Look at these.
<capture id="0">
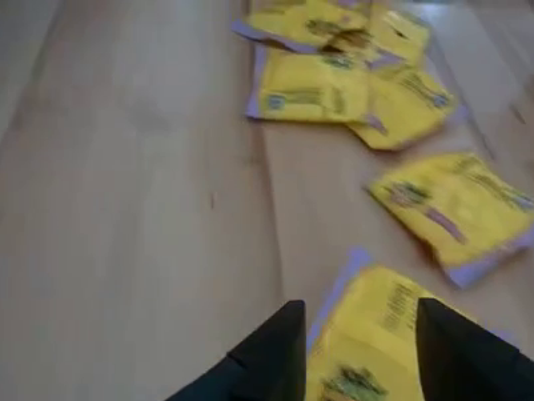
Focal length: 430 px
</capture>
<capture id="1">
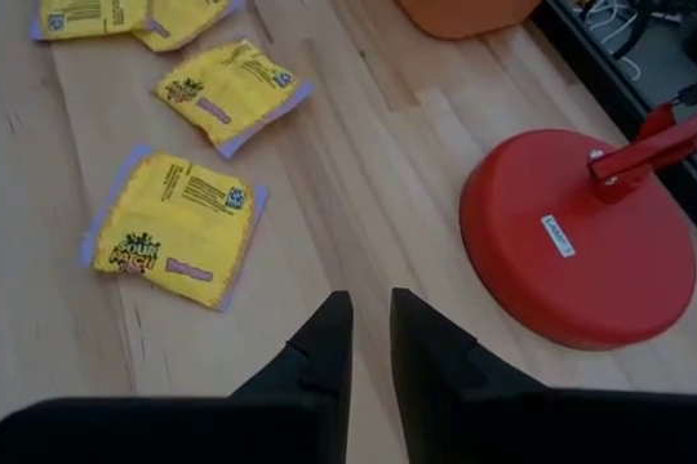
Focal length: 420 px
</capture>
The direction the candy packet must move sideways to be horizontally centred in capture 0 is left.
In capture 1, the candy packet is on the left.
